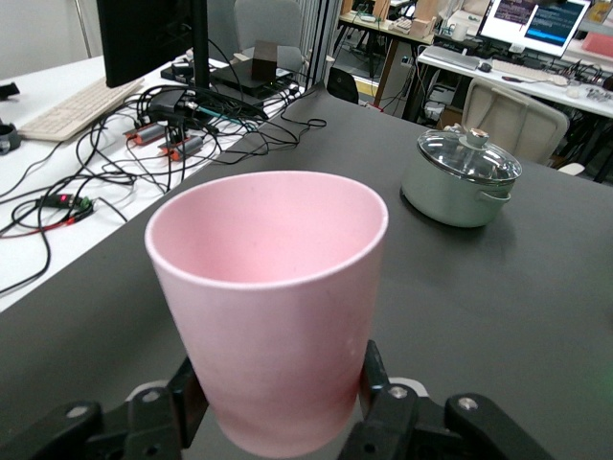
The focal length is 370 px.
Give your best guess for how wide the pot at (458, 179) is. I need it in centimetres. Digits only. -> 23.2
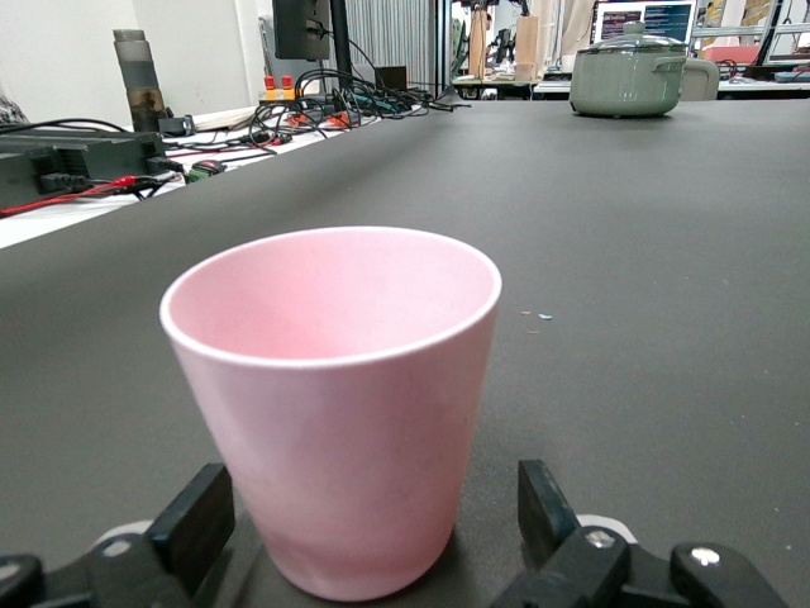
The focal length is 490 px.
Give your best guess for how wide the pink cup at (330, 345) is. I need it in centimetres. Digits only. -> 6.3
